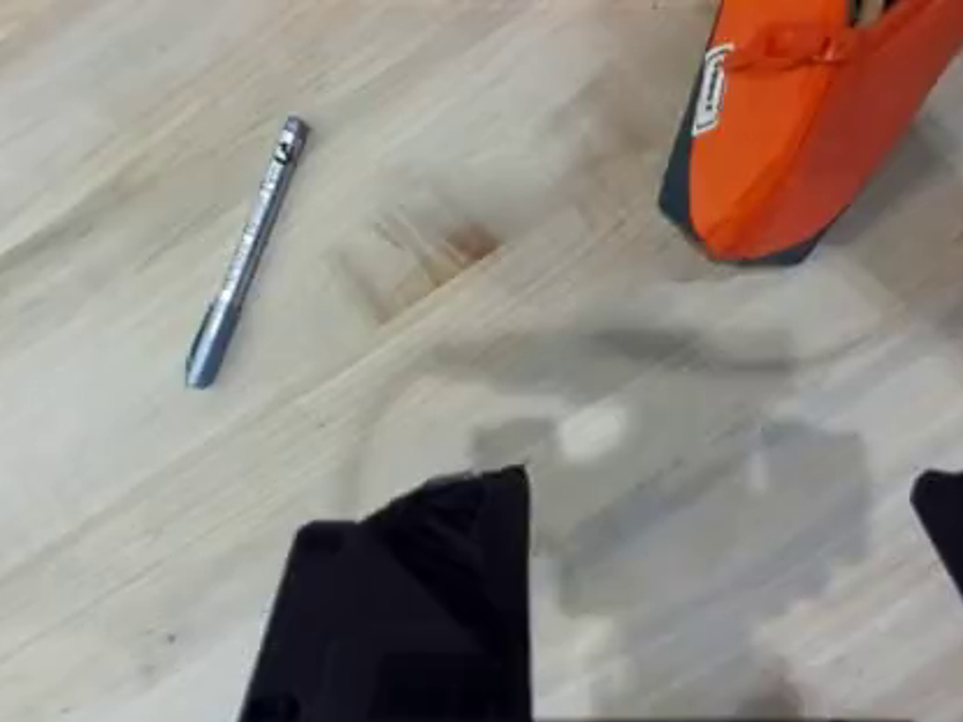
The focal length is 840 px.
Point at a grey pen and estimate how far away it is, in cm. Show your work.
Position in the image: (242, 251)
Opposite edges: (193, 385), (300, 118)
Span in pixels = sqrt((300 - 193)**2 + (385 - 118)**2) = 288 px
Physical span ~ 14.3 cm
Distance = focal length * physical span / span in pixels = 840 * 14.3 / 288 = 41.7 cm
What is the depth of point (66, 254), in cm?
43.1
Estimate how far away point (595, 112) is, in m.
0.418
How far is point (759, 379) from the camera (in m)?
0.417
